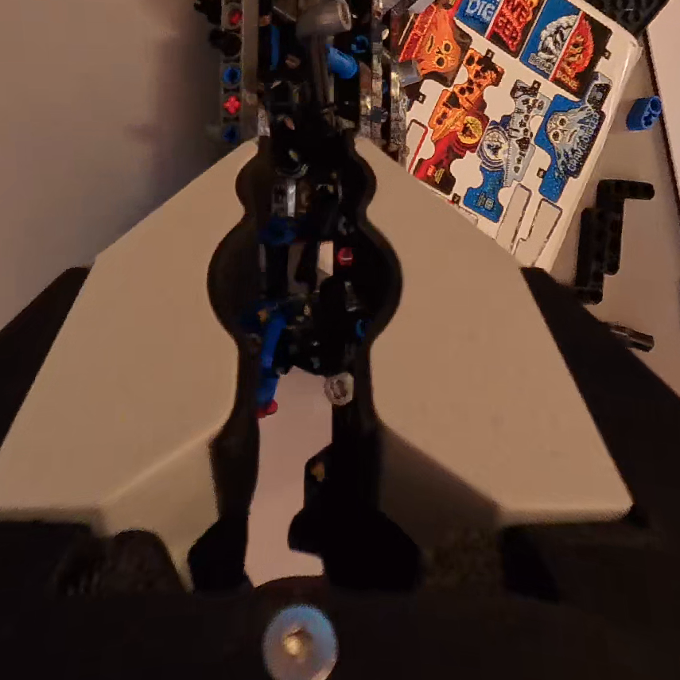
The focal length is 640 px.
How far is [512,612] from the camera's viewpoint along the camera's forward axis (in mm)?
58

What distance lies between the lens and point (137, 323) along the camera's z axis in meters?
0.084

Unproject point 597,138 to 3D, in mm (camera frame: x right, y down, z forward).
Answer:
(106, -85, 259)

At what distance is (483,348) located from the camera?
84 millimetres

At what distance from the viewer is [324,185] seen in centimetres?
15.0

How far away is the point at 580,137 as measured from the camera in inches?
10.08

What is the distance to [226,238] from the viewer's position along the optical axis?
0.097 m

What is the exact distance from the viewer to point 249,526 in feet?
0.782

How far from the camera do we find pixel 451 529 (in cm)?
7.5

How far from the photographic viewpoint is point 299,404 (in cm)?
23.6

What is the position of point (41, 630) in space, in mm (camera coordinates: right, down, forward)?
(-24, 22, 55)

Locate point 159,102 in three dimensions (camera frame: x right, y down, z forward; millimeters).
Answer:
(-59, -77, 193)
